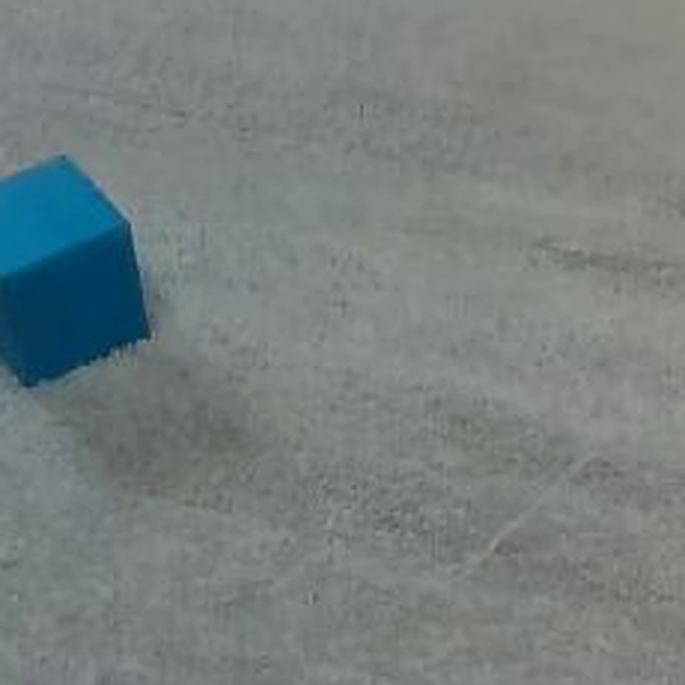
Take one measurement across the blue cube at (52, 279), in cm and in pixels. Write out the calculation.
Real span ≈ 5.5 cm
Opposite edges: (12, 176), (86, 365)
Span in the image = √((86 - 12)² + (365 - 176)²) = 203 px
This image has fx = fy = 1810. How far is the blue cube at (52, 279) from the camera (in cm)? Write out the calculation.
Distance = focal length · real span / span in the image = 1810 · 5.5 / 203 = 49.0 cm
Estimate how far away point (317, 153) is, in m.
0.57
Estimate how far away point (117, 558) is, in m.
0.45
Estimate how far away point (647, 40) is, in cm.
60.6
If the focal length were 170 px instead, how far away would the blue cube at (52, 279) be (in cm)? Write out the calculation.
Distance = focal length · real span / span in the image = 170 · 5.5 / 203 = 4.6 cm
